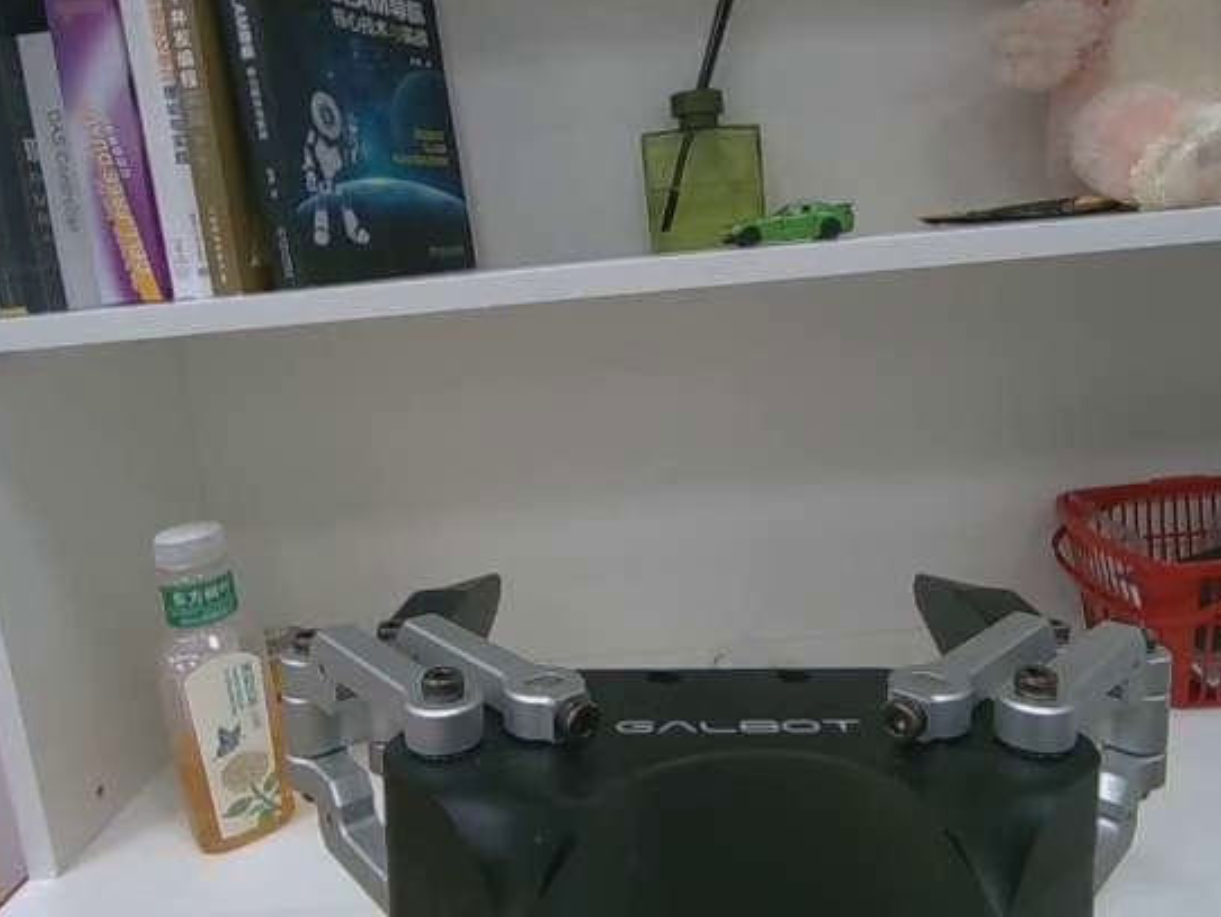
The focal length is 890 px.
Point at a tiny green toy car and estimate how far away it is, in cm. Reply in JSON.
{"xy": [798, 219], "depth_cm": 53.6}
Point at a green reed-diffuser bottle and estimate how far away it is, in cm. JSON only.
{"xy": [701, 163], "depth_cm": 66.5}
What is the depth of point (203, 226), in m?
0.52
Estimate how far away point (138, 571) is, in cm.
64.7
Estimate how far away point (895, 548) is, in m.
0.75
